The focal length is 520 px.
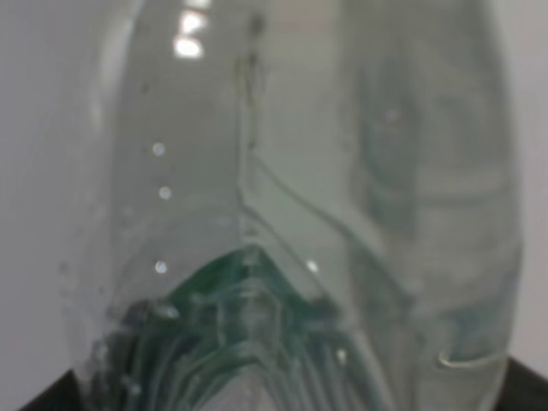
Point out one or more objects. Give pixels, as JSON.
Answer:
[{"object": "bottle", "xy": [282, 215]}]

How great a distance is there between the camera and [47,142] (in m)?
0.304

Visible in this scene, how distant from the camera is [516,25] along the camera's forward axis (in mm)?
245
